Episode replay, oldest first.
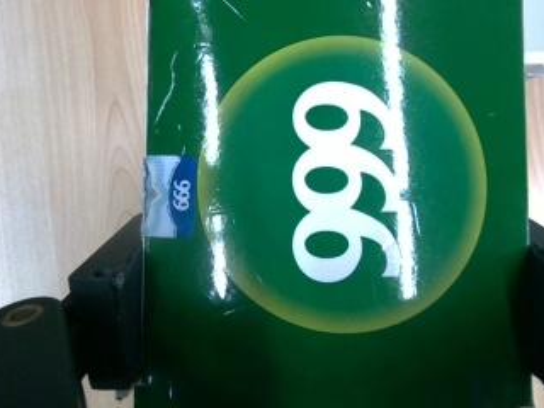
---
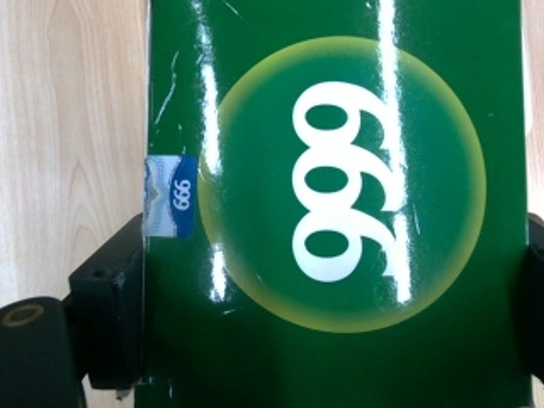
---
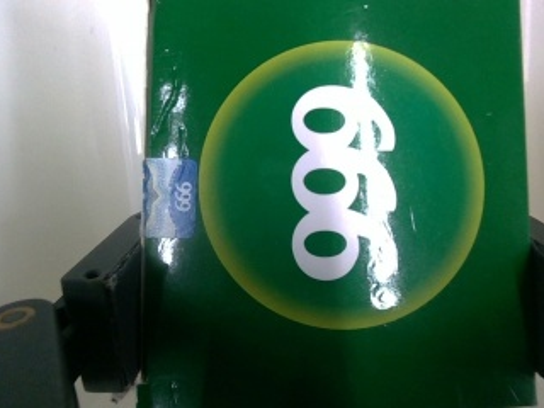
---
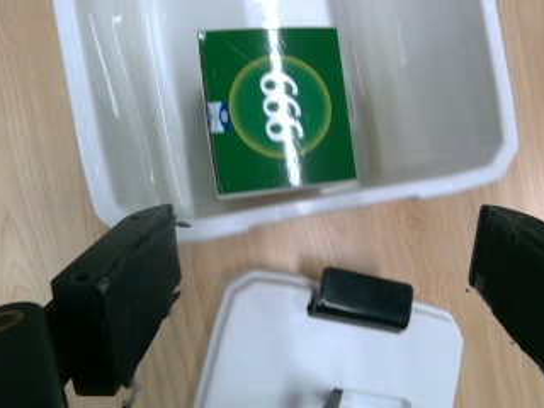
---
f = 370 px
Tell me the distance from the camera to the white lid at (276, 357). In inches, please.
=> That's 9.5 inches.
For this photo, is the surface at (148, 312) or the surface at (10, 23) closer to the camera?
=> The surface at (148, 312), by the look of it.
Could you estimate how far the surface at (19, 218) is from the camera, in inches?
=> 9.9 inches.
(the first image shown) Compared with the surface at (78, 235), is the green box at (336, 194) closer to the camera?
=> Yes.
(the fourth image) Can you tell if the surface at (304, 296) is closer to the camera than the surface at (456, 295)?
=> Yes.
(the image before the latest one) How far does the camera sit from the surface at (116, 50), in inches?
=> Roughly 6.5 inches from the viewpoint.
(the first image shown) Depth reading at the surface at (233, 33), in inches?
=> Roughly 2.9 inches from the viewpoint.
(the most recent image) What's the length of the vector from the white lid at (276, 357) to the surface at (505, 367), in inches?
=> The distance is about 7.8 inches.
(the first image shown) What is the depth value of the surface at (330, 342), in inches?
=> 2.9 inches.
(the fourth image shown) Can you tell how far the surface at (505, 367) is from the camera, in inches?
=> The surface at (505, 367) sits about 11.4 inches away.
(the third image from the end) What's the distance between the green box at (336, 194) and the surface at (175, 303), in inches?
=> Looks like 1.5 inches.
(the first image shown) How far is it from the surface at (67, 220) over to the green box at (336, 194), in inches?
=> Straight line: 9.2 inches.
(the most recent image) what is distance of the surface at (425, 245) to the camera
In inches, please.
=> It's about 11.3 inches away.
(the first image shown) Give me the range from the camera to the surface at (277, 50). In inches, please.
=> The surface at (277, 50) sits about 2.9 inches away.
